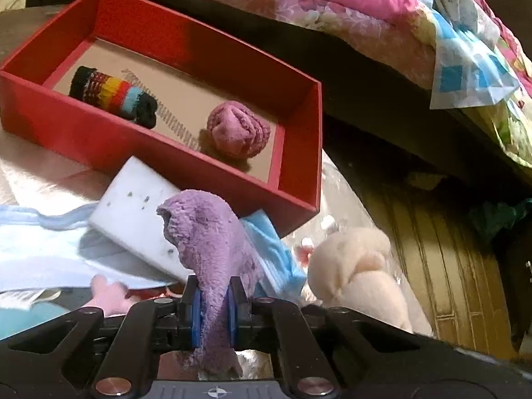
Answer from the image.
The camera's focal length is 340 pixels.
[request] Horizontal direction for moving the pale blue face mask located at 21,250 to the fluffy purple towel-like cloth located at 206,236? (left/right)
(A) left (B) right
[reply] B
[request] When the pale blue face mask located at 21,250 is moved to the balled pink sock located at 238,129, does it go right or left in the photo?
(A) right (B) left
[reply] A
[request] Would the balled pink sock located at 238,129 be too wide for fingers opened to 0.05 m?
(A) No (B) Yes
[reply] B
